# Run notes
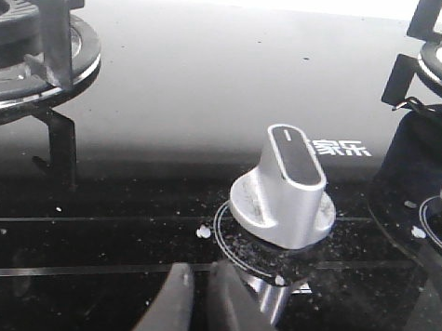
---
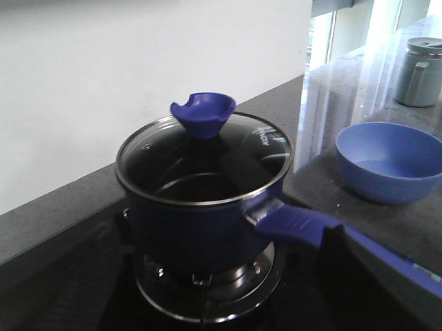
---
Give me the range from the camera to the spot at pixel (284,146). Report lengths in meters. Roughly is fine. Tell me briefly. The camera is 0.33 m from the spot at pixel (284,146).
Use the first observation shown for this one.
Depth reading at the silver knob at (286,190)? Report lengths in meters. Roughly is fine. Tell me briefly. It's about 0.16 m away.
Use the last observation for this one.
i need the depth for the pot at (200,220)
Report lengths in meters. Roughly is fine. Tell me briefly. Roughly 0.28 m.
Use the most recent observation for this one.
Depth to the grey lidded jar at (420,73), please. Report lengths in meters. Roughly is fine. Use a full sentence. The camera is 0.68 m from the grey lidded jar at (420,73).
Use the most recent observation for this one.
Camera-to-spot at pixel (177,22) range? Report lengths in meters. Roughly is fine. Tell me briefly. It's roughly 0.58 m from the lens.
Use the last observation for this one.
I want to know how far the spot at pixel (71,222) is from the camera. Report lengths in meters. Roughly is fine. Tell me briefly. Looks like 0.47 m.
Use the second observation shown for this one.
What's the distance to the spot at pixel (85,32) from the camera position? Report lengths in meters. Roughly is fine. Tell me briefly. Roughly 0.48 m.
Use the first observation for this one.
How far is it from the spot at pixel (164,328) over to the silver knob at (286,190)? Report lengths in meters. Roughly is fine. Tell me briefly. Estimated: 0.09 m.
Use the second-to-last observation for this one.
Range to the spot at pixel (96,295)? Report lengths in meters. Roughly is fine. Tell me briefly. It's 0.16 m away.
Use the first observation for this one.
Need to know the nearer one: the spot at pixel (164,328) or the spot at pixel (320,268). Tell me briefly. The spot at pixel (164,328) is nearer.
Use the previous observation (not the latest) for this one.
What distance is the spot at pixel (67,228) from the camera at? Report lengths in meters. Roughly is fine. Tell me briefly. I'd say 0.18 m.
